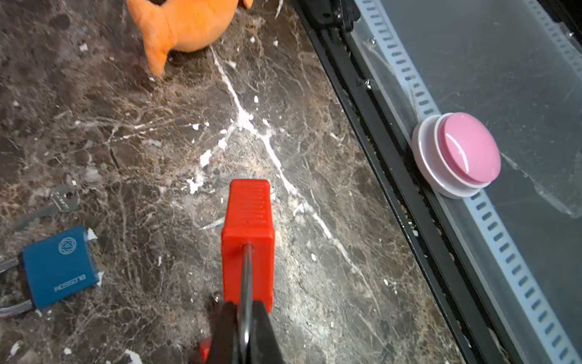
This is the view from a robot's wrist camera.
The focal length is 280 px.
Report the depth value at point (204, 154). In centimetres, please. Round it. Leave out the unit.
23
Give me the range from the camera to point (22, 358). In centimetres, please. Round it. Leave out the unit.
15
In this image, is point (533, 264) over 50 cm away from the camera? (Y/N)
N.
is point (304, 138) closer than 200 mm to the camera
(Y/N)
N.
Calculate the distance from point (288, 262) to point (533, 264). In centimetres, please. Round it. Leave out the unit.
28
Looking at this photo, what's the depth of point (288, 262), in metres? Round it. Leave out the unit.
0.24
